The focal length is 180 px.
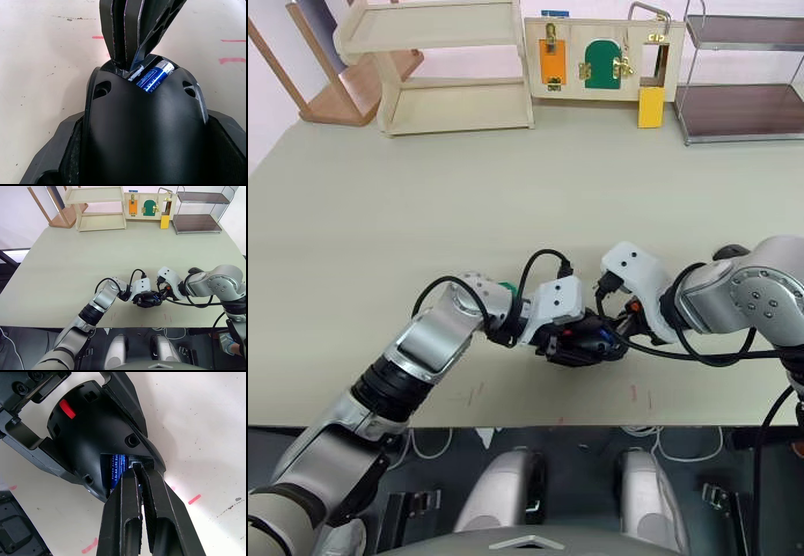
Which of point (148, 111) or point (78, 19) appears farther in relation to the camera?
point (78, 19)

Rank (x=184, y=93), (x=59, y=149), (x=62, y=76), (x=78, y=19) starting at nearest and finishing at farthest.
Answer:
(x=59, y=149)
(x=184, y=93)
(x=62, y=76)
(x=78, y=19)

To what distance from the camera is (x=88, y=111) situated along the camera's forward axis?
8.0cm

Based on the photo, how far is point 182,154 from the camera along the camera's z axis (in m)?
0.07

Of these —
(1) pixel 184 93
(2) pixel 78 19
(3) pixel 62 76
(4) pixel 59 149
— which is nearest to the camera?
(4) pixel 59 149

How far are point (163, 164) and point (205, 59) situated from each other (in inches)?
3.40

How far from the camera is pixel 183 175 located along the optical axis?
6.7 cm

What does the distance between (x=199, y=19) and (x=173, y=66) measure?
79mm

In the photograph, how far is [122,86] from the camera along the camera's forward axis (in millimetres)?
84

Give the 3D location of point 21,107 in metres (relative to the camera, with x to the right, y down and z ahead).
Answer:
(-0.058, 0.009, 0.102)

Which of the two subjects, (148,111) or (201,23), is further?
(201,23)

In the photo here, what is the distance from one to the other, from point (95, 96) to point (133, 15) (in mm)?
39

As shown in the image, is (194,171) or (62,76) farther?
(62,76)

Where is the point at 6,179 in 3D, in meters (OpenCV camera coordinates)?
(-0.055, 0.041, 0.082)

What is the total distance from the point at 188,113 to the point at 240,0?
147 mm

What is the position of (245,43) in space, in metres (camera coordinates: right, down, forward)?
(0.093, -0.037, 0.134)

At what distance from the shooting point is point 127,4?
6.8 centimetres

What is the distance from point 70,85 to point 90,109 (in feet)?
0.12

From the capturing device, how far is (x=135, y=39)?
0.08 m

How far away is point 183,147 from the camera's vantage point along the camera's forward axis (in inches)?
2.82

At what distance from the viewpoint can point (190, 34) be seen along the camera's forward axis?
5.38 inches

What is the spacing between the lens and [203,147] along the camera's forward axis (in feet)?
0.24
